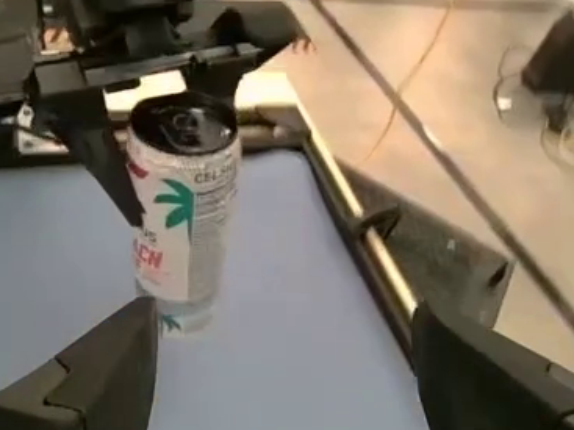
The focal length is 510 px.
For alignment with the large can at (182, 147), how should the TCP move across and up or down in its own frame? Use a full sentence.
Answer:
For the TCP to aim directly at the large can at (182, 147), the required in-plane correction is 40 millimeters to the left and 9 millimeters up.
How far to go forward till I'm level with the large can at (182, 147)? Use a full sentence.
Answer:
Counting only the direction the gripper points, the large can at (182, 147) is ahead of the jaw tips by 150 millimeters.
